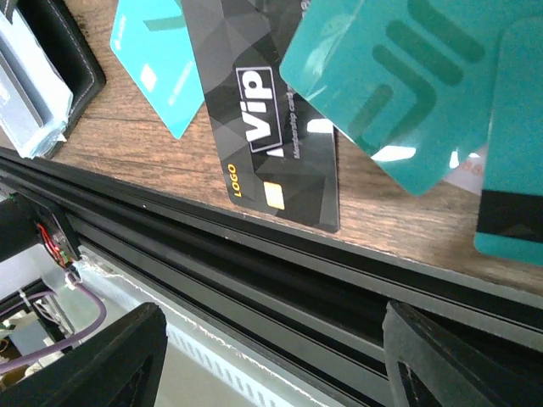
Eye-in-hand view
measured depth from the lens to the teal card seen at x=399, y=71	78 millimetres.
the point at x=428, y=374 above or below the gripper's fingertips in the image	Below.
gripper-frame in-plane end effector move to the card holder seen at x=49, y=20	Left 110 millimetres, then up 85 millimetres.
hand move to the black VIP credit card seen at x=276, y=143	Right 0 millimetres, then up 41 millimetres, then forward 42 millimetres.
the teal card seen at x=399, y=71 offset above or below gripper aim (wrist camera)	Up 67 millimetres.
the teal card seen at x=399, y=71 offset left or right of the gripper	Right 29 millimetres.
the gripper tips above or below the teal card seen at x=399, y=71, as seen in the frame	Below.
